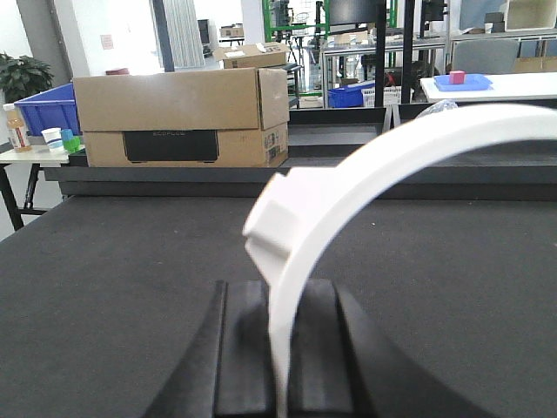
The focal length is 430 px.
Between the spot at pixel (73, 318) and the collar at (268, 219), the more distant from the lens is the spot at pixel (73, 318).
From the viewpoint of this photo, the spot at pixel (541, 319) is 22 inches away.
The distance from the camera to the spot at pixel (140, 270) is 30 inches.
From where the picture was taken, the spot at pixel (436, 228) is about 32 inches away.
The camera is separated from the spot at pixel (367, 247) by 30 inches.
